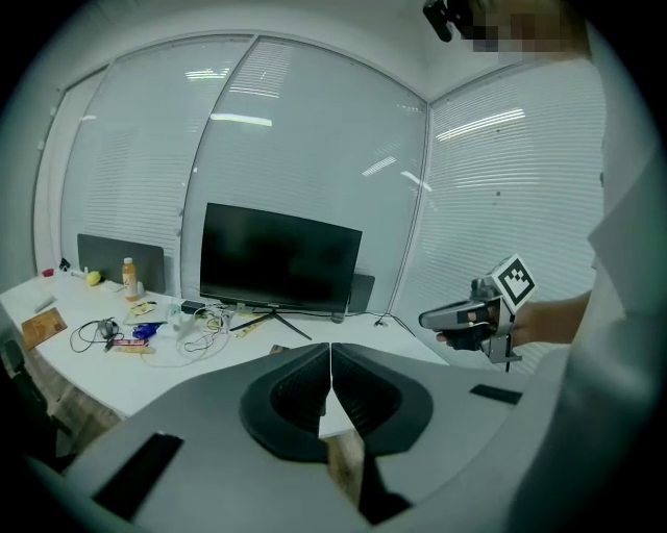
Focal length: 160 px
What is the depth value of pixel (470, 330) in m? 0.202 meters
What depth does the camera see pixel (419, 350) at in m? 0.661 meters
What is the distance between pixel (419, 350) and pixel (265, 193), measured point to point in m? 1.051 meters
